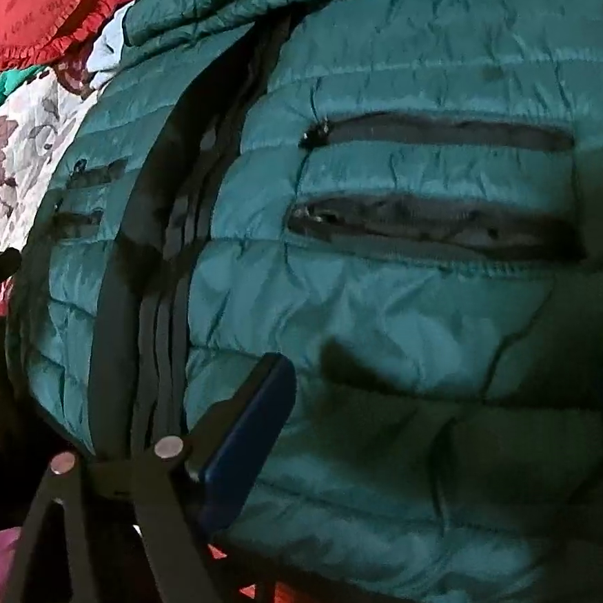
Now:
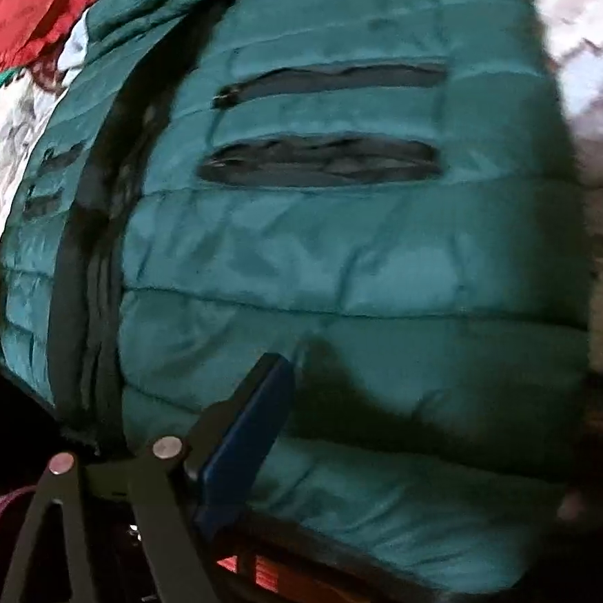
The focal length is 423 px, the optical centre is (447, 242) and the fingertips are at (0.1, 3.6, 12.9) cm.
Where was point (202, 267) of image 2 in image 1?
[307, 338]
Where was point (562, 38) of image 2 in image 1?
out of view
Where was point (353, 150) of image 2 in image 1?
[484, 222]
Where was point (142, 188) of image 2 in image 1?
[210, 230]
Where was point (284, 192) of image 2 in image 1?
[411, 265]
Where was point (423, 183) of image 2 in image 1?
[567, 267]
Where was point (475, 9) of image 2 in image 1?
[593, 67]
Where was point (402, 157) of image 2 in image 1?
[538, 234]
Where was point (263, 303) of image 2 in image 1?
[391, 388]
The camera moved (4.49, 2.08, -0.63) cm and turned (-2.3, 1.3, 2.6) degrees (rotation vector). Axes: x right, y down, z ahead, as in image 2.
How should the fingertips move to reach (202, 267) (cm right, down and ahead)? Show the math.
Match in image 1: (307, 338)
Lens distortion: too large to triangulate
Estimated depth ~ 14.7 cm
Right of the camera ~ -9.7 cm
Down from the camera ~ 1.0 cm
From the fingertips = (right, down, depth) - fingertips = (-9.7, 1.0, 14.7) - (0.1, 3.6, 12.9) = (-9.8, -2.6, 1.8) cm
Between the fingers? no
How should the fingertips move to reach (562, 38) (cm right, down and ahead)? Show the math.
Match in image 1: out of view, so can't triangulate
Estimated depth ~ 19.6 cm
Right of the camera ~ 6.0 cm
Down from the camera ~ -10.6 cm
From the fingertips = (right, down, depth) - fingertips = (6.0, -10.6, 19.6) - (0.1, 3.6, 12.9) = (5.9, -14.2, 6.7) cm
Between the fingers? no
